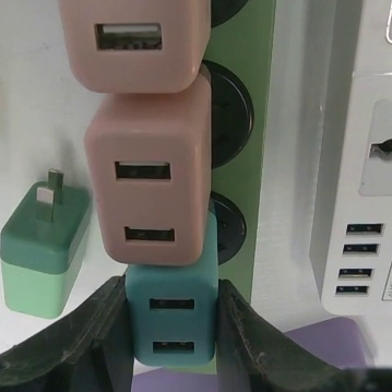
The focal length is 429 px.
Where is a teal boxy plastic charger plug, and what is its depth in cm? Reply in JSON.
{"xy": [170, 320], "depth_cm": 10.0}
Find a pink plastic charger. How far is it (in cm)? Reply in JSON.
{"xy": [149, 189], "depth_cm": 9.4}
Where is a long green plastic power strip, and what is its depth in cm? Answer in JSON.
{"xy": [248, 134], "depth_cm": 13.2}
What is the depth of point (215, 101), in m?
0.12
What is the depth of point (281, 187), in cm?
17.7
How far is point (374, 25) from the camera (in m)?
0.11
